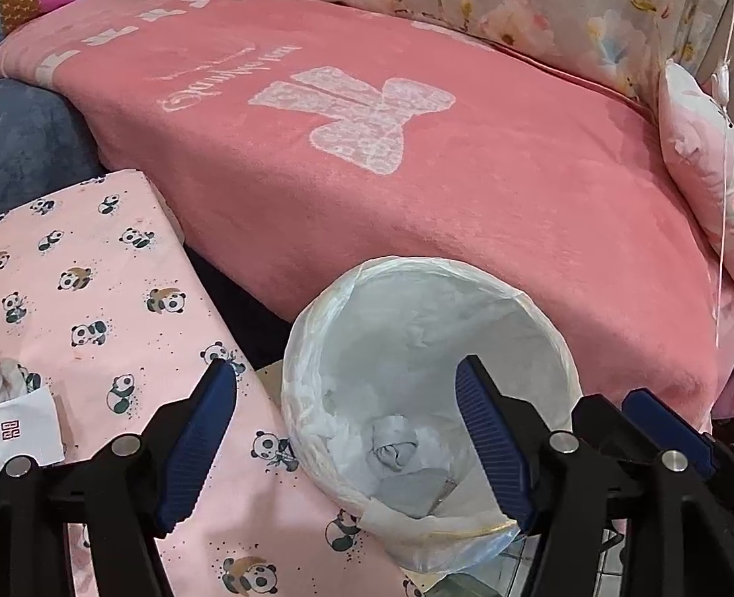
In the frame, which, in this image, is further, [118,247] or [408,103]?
[408,103]

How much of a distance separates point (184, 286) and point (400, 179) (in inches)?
9.21

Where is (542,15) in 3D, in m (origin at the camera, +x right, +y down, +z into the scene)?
(0.388, -0.589, 0.657)

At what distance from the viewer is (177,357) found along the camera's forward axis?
286 millimetres

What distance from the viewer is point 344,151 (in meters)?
0.41

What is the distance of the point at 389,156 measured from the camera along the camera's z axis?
419 millimetres

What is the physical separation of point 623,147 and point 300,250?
0.57m

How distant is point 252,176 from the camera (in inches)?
16.37

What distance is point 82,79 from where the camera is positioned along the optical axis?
0.46 m

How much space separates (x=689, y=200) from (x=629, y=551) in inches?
27.05

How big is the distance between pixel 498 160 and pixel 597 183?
0.509 feet

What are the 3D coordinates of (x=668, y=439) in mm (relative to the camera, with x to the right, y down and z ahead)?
(130, 64, 133)

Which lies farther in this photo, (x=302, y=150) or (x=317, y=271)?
(x=317, y=271)

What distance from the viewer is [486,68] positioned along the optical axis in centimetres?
66.0

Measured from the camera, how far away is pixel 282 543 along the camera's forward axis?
0.22 m

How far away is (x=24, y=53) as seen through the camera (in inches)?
19.64

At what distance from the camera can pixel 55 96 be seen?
0.50 meters

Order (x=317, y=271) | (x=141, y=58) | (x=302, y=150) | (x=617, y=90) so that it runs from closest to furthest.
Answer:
(x=302, y=150)
(x=317, y=271)
(x=141, y=58)
(x=617, y=90)

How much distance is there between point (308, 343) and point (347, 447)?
0.19 m

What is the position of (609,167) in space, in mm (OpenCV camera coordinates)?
(367, -186, 510)

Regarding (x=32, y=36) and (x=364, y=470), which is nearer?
(x=364, y=470)

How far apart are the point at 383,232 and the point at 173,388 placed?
0.24m

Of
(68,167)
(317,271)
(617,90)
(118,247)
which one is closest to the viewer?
(118,247)
